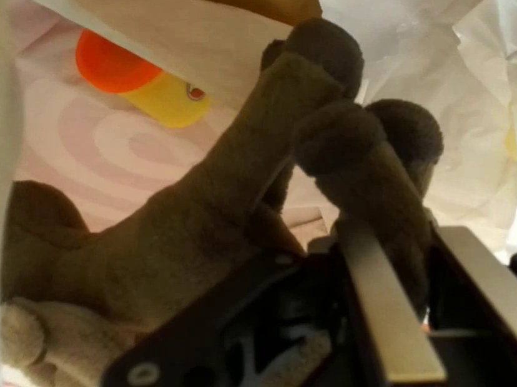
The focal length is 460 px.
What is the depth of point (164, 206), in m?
0.139
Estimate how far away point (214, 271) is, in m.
0.137
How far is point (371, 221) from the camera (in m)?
0.129
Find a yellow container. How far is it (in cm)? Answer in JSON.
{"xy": [167, 103], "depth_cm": 24.1}
